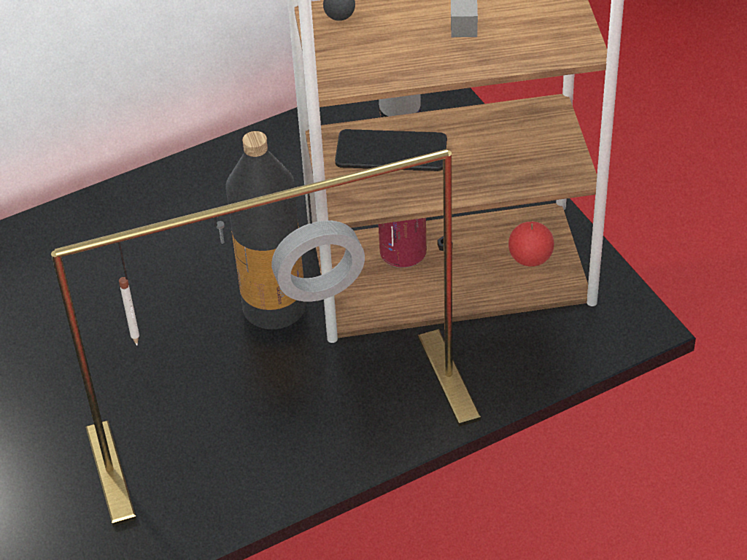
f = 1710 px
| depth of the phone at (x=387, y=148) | 2.24 metres |
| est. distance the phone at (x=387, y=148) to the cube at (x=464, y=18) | 0.25 metres |
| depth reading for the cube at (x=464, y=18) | 2.06 metres |
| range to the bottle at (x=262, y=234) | 2.20 metres |
